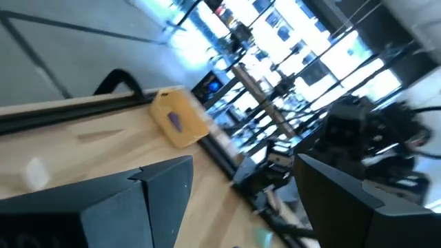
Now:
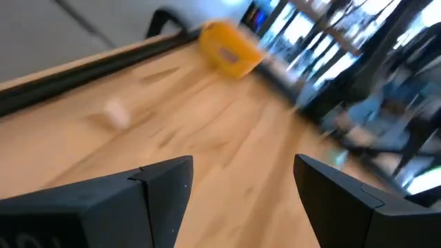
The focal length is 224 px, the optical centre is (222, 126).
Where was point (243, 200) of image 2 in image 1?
out of view
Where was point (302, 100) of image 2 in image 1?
[239, 174]
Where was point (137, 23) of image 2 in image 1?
[93, 63]
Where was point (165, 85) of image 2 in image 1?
[104, 145]
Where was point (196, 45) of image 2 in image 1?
[147, 109]
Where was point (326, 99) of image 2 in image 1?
[260, 178]
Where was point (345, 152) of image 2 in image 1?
[272, 233]
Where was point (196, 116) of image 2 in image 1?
hidden
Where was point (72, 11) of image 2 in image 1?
[20, 35]
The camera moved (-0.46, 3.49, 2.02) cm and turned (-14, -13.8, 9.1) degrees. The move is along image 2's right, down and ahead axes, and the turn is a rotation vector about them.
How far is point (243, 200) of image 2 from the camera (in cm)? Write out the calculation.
Same point in image 1: out of view, so can't triangulate
Estimated depth ≈ 35.5 cm
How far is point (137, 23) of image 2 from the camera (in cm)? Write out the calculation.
Same point in image 1: (93, 63)
Lens distortion: small
Without the rotation = (93, 63) rotated by (14, 13.8, -9.1) degrees = (137, 27)
Parallax in y = 27 - 23 = 4 px, too small to triangulate
Estimated depth ≈ 191.7 cm
